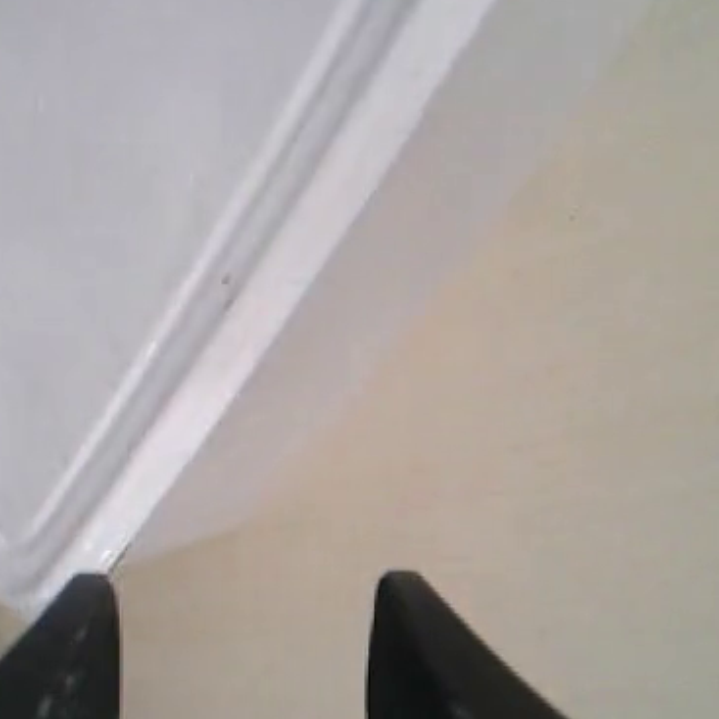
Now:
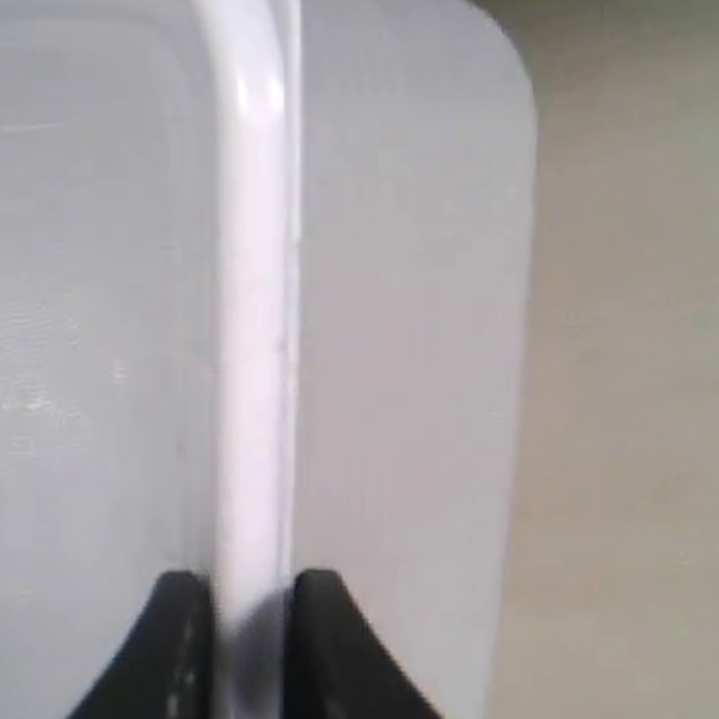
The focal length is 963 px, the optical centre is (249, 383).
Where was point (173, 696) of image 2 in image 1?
on the gripper
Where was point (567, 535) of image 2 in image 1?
[343, 289]
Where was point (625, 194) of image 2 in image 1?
out of view
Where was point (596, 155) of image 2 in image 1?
out of view
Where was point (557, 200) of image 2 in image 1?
out of view
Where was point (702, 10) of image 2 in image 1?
out of view
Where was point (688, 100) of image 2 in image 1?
out of view
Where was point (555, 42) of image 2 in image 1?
out of view
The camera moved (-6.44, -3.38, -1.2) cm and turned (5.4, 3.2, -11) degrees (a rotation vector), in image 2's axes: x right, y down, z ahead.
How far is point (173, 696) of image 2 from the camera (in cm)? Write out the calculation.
Same point in image 1: it moves with the camera, so can't triangulate
Estimated depth ≈ 8.7 cm
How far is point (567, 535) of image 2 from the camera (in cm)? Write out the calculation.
Same point in image 1: (343, 289)
Lens distortion: small
Without the rotation = (343, 289) rotated by (-5.4, -3.2, 11) degrees = (296, 394)
Parallax in x = 296 − 567 = -271 px
Pixels from centre = 296 − 249 = 47 px
Depth = (focal length × move right − pixels from centre × move ahead) ÷ parallax = (963 × (-6.44) − 47 × (-1.2)) ÷ (-271) = (-6201.72 − (-56.4)) ÷ (-271) = -6145.32 ÷ (-271) = 22.7 cm
